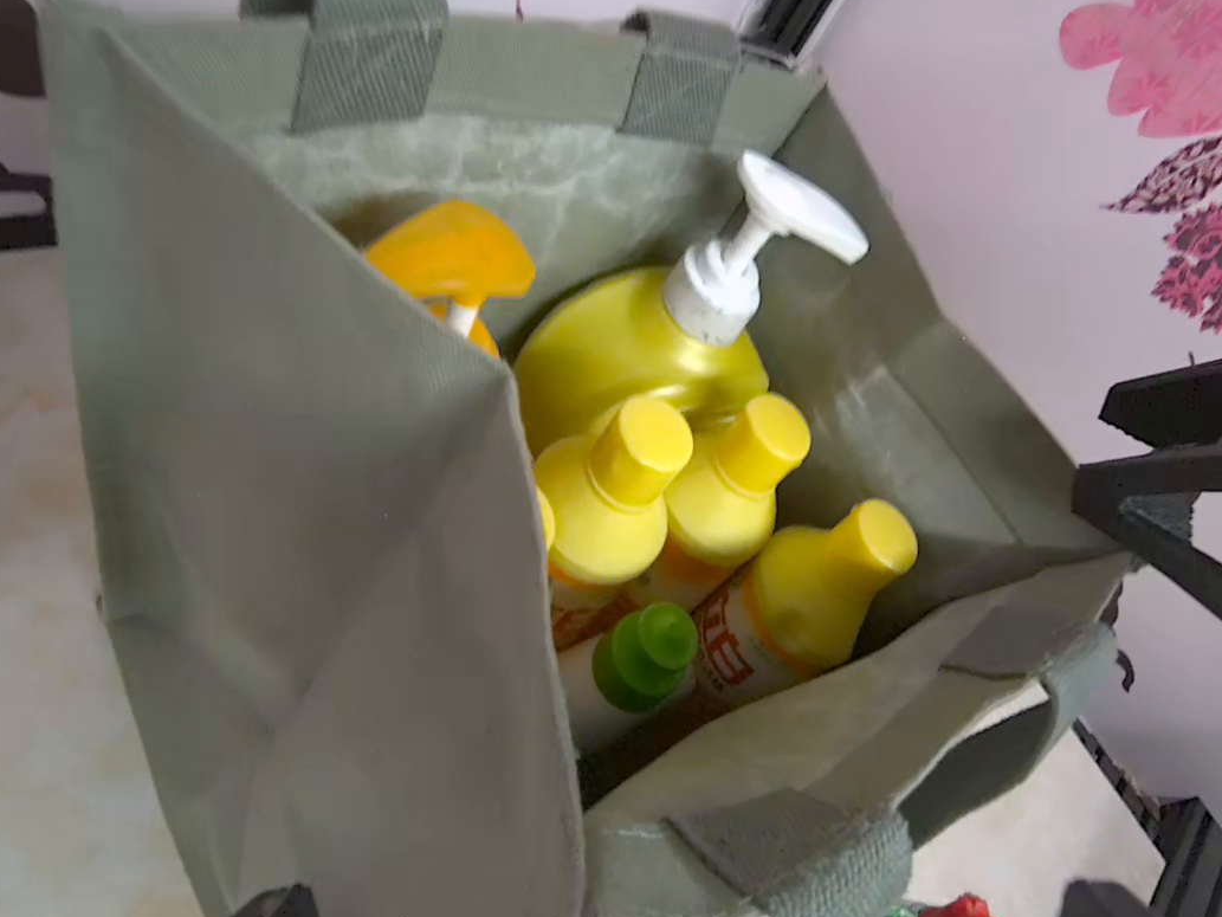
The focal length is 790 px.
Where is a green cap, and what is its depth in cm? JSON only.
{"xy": [645, 656], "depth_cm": 27.8}
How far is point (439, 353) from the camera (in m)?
0.151
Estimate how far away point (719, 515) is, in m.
0.306
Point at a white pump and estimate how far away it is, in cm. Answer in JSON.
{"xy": [787, 207], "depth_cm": 28.1}
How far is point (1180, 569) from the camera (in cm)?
24.1
